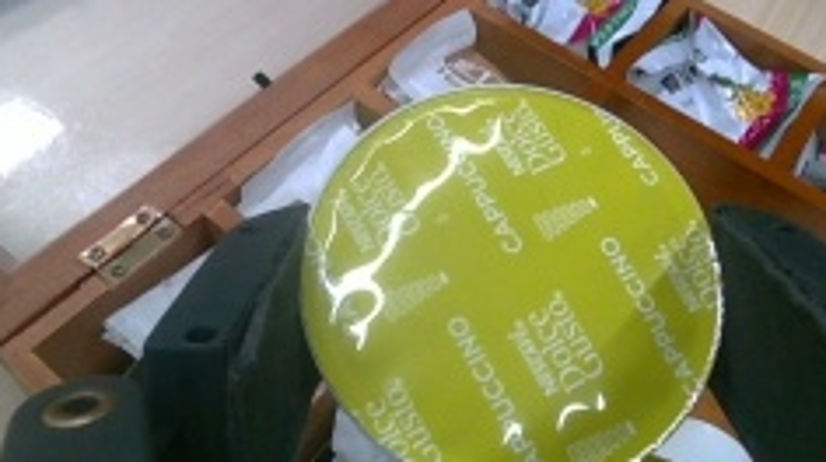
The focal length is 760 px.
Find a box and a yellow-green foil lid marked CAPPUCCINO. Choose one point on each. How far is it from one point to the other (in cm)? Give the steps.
Box: at (33, 117), depth ≈ 28.5 cm
Yellow-green foil lid marked CAPPUCCINO: at (512, 274), depth ≈ 8.9 cm
Gap in the image plane ≈ 16.7 cm
Depth gap = 28.5 - 8.9 = 19.6 cm
Straight-line distance = sqrt(gap in the image plane^2 + depth gap^2) = sqrt(16.7^2 + 19.6^2) = 25.7 cm
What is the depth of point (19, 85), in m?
0.294
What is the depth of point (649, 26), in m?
0.286
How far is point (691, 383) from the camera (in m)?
0.087
